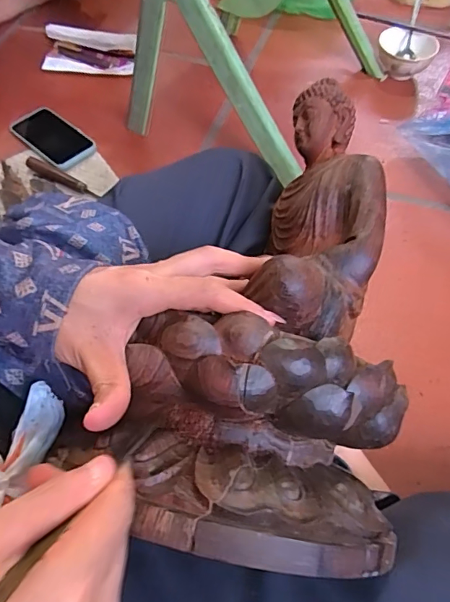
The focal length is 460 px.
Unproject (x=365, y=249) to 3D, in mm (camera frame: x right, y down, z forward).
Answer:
(103, -37, 332)

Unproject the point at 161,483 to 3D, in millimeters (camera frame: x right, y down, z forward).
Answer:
(-33, 95, 240)

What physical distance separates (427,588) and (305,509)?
105 millimetres

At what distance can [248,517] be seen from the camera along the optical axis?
0.223 m

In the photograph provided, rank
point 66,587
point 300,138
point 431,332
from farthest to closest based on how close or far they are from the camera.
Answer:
1. point 431,332
2. point 300,138
3. point 66,587

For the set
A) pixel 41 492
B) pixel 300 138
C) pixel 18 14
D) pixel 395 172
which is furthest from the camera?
pixel 18 14

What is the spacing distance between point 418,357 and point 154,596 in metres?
0.426

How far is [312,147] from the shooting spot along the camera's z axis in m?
0.398

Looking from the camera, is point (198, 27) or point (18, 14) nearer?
point (198, 27)

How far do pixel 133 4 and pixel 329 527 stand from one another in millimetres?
1125

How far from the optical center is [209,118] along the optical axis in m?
0.808

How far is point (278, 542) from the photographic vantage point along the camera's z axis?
219mm

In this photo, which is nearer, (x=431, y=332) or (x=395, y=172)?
(x=431, y=332)

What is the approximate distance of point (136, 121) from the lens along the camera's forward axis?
0.788m

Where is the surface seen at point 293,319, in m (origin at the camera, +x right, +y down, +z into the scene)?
(0.041, 0.011, 0.274)

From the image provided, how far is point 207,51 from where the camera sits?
2.032 feet

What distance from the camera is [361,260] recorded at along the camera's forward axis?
33.2cm

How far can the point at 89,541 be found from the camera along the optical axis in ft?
0.582

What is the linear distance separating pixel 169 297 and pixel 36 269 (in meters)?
0.075

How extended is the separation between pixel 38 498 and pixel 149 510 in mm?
57

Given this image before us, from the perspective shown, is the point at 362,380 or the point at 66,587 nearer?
the point at 66,587

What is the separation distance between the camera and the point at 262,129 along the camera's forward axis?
671 millimetres

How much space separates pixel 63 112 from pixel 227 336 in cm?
73.6
